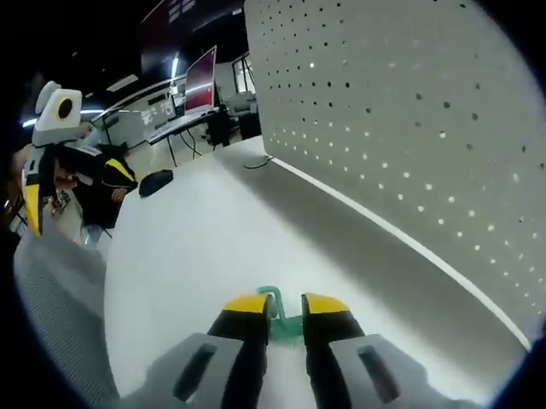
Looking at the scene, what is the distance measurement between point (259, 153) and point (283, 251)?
11.46 inches

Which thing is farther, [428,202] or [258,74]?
[258,74]

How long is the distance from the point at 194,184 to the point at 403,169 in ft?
1.15

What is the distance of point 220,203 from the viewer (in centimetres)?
27.0

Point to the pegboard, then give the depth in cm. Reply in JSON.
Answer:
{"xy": [409, 111], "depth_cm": 10.8}

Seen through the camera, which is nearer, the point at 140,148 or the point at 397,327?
the point at 397,327

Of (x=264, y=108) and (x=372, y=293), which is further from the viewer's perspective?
(x=264, y=108)

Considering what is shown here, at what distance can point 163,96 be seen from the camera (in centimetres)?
397.4

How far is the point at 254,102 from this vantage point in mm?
2387

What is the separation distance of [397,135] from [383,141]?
18mm

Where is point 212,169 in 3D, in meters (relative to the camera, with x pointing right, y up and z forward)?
(-0.160, 0.092, 0.380)

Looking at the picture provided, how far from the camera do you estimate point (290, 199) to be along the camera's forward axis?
257mm

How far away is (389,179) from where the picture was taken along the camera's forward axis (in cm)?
16.2

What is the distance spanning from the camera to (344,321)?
0.230ft

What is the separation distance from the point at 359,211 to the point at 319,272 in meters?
0.10

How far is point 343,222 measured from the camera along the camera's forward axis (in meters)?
0.21

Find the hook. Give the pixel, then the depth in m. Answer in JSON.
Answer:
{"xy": [284, 322], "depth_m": 0.125}

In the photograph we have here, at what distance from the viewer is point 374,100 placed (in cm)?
13.2

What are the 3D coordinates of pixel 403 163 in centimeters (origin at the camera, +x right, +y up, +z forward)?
(11.3, 4.4, 14.0)

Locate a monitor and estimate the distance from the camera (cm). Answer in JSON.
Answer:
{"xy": [200, 81], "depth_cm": 50.9}
